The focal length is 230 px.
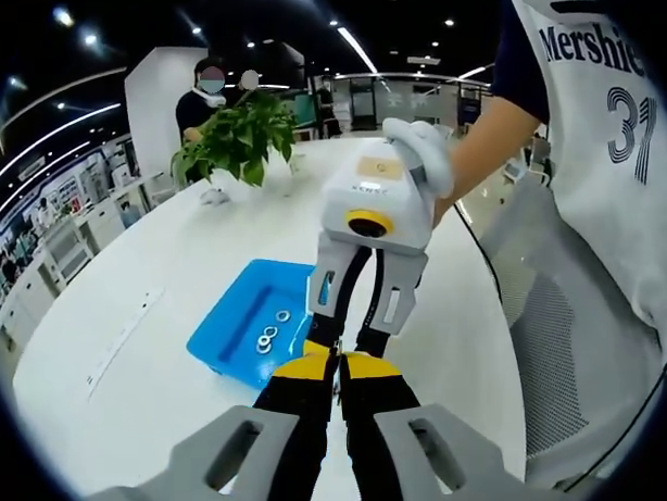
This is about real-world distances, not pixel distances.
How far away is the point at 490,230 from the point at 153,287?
68.8 centimetres

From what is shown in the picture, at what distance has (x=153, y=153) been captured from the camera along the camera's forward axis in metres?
2.16

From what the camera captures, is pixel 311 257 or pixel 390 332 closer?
pixel 390 332

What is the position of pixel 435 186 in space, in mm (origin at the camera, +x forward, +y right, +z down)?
(124, 60, -38)

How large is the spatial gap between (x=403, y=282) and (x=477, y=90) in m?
6.89

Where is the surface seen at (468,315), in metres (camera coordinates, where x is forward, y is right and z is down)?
(0.263, 0.183, 0.088)

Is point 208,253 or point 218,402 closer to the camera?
point 218,402

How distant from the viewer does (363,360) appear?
104 mm

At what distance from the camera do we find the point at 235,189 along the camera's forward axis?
0.79 m

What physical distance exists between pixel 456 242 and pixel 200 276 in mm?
499

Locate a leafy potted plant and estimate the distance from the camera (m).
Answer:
(239,136), 0.478 m

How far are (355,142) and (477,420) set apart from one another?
5.166 feet

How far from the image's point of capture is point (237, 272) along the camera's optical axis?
1.270 ft

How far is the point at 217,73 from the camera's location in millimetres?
1050

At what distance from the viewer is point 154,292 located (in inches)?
13.74

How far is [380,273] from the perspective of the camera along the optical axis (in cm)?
17.0

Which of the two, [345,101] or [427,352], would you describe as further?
[345,101]

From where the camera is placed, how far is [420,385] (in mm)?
199
